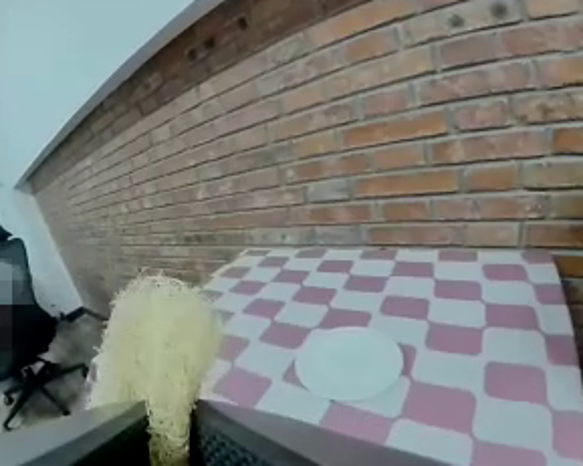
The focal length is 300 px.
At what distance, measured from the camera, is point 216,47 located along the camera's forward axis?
2.501ft

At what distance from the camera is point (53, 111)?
1.037 m

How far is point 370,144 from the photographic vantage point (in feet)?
2.324

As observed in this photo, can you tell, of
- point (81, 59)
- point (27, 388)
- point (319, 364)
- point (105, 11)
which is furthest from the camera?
point (27, 388)

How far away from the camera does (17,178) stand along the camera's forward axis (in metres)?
1.676

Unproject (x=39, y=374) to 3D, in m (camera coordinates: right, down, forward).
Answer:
(-1.502, 0.912, 1.337)

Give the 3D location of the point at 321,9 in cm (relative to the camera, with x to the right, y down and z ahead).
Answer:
(9.7, -47.9, 61.8)

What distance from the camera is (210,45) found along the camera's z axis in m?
0.766

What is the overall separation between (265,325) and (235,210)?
1.583 ft

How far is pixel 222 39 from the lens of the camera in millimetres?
744

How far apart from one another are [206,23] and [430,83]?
0.575m

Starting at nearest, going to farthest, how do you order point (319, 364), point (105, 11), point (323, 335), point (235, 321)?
point (319, 364) → point (323, 335) → point (235, 321) → point (105, 11)

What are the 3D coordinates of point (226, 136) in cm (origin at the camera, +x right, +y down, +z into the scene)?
(-17.7, -28.7, 87.5)

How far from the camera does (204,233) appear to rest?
1085 millimetres

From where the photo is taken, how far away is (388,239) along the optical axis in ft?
2.539

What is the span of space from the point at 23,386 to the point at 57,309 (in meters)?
1.182

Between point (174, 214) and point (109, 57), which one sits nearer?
point (109, 57)

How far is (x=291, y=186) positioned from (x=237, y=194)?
0.639ft

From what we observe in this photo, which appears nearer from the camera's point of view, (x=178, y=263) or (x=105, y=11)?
(x=105, y=11)

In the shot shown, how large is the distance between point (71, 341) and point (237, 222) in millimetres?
2087

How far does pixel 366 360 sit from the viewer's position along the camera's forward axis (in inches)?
17.72

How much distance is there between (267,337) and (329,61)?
59.3cm

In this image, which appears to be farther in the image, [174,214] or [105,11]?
[174,214]
